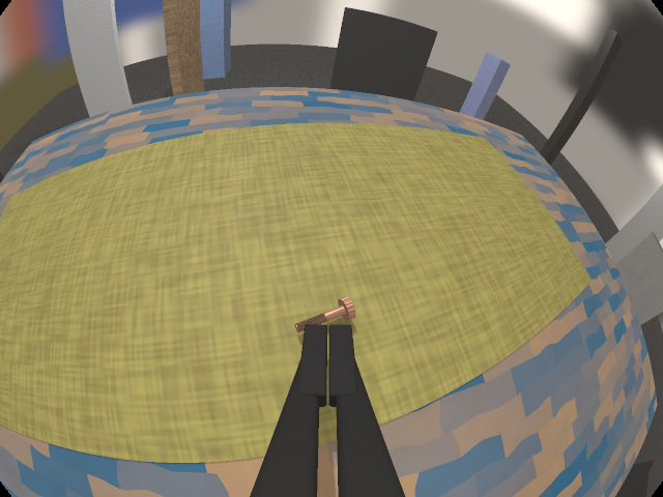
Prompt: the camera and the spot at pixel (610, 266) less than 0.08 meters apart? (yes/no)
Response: no

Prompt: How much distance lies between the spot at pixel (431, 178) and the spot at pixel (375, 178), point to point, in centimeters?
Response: It's about 5.8 centimeters.

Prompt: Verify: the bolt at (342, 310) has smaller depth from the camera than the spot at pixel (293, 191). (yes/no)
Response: yes

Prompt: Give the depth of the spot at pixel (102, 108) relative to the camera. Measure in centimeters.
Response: It's about 97.9 centimeters away.

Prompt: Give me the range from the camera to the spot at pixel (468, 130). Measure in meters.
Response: It's about 0.312 meters away.

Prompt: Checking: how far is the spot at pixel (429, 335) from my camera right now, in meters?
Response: The camera is 0.127 meters from the spot at pixel (429, 335).

